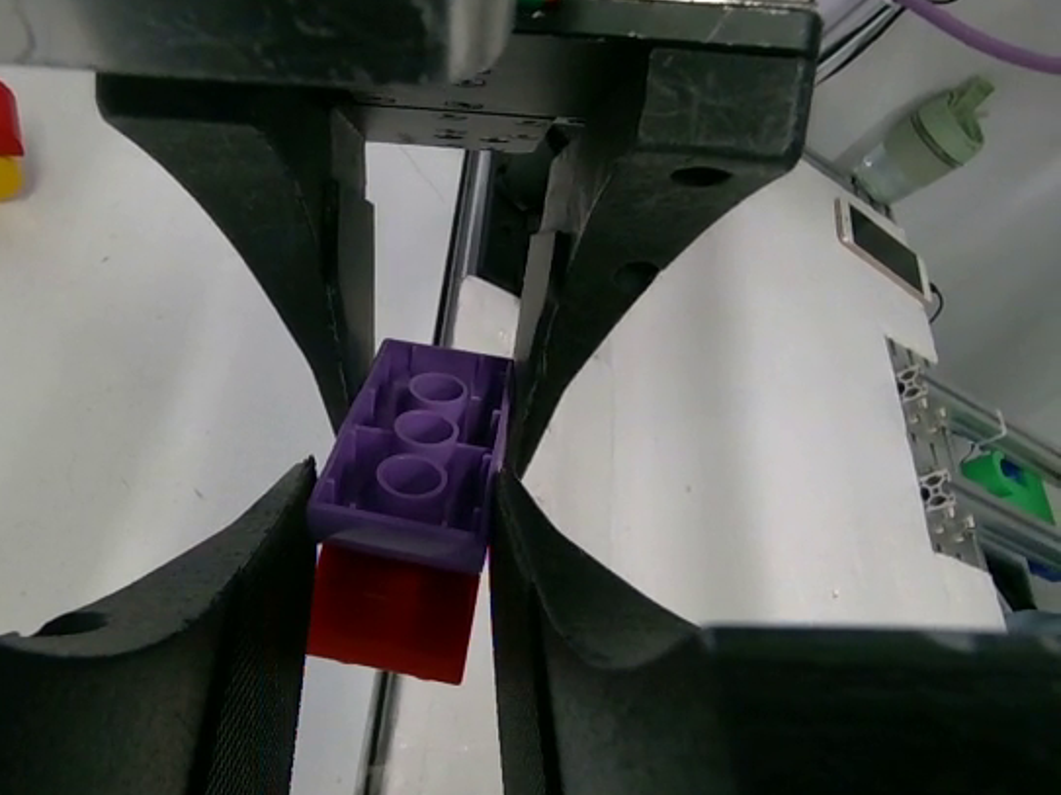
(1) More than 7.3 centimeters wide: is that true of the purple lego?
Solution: no
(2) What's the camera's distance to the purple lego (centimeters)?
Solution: 14.1 centimeters
